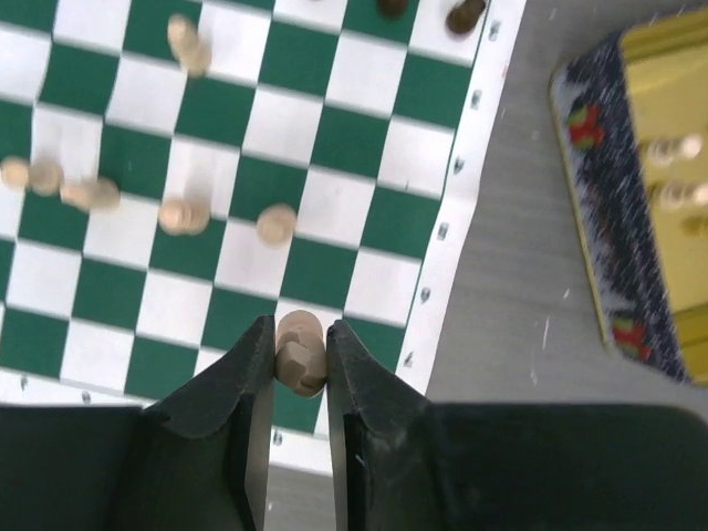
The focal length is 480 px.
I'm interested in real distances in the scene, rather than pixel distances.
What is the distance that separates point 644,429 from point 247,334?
0.337 ft

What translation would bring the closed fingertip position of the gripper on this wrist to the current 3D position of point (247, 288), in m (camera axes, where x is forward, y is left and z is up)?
(0.113, 0.042, 0.007)

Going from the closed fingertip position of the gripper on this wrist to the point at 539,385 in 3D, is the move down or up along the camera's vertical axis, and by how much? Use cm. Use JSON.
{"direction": "down", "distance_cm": 5.0}

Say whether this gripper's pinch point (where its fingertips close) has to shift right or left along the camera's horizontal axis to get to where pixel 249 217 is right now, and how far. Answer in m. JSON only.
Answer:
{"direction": "left", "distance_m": 0.040}

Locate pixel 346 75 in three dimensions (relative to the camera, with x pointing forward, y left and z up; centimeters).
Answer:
(25.6, 0.4, 10.1)

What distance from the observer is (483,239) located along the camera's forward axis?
0.901ft

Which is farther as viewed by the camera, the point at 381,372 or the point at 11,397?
the point at 11,397

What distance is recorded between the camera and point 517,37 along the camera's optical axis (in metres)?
0.266

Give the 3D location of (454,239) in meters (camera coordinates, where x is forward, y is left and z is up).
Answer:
(0.271, -0.054, 0.014)

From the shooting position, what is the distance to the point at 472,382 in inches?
11.11

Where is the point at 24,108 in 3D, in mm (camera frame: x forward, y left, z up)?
(238, 175, 83)

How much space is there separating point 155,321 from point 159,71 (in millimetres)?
135

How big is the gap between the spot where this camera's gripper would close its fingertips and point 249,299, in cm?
12.1

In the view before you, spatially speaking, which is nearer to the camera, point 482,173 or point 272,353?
point 272,353

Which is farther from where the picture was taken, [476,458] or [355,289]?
[355,289]

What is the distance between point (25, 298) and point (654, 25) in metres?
0.337

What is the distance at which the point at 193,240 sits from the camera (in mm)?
255

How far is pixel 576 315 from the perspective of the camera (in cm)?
28.5

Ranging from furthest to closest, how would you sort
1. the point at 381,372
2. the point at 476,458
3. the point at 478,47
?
the point at 478,47
the point at 381,372
the point at 476,458

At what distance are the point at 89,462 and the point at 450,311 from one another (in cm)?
25.7

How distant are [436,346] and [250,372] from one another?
195 millimetres

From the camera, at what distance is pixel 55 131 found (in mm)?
241

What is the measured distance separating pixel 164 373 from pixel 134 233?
80 millimetres

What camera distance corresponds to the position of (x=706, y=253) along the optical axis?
0.948 ft

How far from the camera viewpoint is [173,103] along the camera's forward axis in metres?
0.247

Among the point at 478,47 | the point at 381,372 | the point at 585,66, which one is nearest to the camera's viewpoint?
the point at 381,372

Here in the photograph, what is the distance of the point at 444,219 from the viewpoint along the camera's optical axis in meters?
0.268
